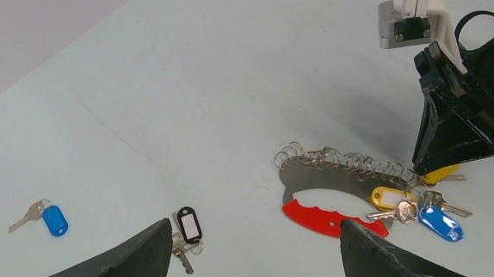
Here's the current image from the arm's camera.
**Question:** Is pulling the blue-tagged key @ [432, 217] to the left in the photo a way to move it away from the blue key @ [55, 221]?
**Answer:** no

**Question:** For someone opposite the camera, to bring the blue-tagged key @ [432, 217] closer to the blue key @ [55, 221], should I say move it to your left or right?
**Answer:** right

